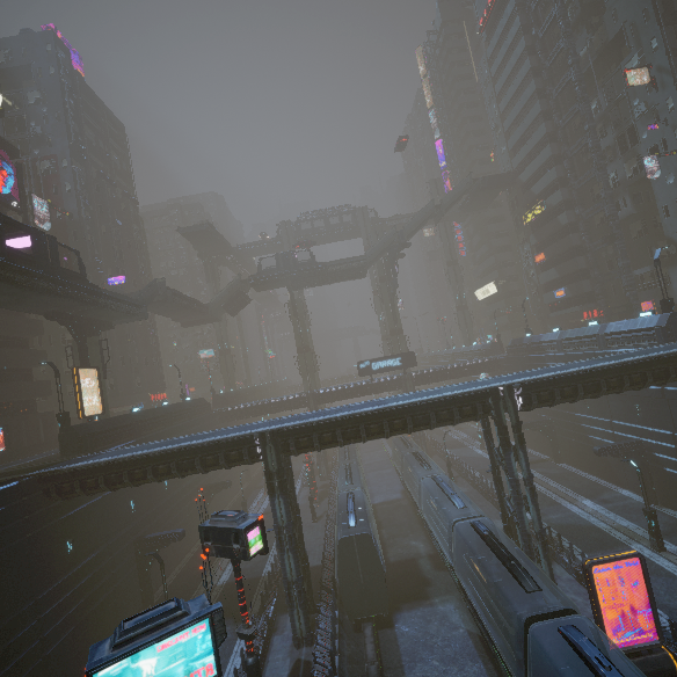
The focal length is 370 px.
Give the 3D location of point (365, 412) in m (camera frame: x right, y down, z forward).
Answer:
(1.46, 3.93, 19.72)

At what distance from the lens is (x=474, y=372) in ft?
168

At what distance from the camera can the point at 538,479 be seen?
121 ft

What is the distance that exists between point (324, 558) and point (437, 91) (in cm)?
8859

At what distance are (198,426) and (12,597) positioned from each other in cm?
2559

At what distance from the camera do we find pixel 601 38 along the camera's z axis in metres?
40.3

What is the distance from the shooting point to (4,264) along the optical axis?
2149cm

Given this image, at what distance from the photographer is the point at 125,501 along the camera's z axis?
91.6 feet

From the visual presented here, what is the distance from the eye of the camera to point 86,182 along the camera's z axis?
4739 centimetres

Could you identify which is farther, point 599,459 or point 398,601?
point 599,459

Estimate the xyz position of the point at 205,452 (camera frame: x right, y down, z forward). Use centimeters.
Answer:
(-735, 635, 2063)

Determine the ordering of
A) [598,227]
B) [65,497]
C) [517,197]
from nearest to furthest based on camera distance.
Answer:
[65,497] → [598,227] → [517,197]

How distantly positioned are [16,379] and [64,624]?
2351 cm

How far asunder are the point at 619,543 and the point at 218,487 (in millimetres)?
34899

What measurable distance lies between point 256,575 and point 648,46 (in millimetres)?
58754

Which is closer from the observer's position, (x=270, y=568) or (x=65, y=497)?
(x=65, y=497)

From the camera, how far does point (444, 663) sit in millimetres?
18730

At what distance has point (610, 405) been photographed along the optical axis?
1233 inches

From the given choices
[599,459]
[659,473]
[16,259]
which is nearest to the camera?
[16,259]

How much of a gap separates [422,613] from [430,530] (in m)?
5.45

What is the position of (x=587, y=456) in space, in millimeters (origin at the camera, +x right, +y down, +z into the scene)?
(24194, 11458, 35781)

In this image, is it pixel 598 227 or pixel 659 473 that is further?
pixel 598 227

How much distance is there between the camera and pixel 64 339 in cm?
4348
